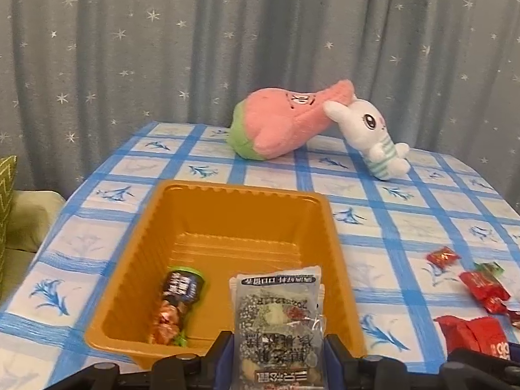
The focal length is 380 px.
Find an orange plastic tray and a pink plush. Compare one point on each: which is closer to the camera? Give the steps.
Orange plastic tray: at (216, 230), depth ≈ 48.3 cm
Pink plush: at (272, 121), depth ≈ 63.0 cm
Depths: 48.3 < 63.0
Closer to the camera: orange plastic tray
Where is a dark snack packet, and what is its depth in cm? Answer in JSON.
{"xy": [183, 284], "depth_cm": 37.7}
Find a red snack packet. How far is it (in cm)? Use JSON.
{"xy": [482, 334], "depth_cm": 18.7}
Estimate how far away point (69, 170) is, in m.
0.937
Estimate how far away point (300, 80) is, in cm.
88.1
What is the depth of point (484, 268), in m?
0.478
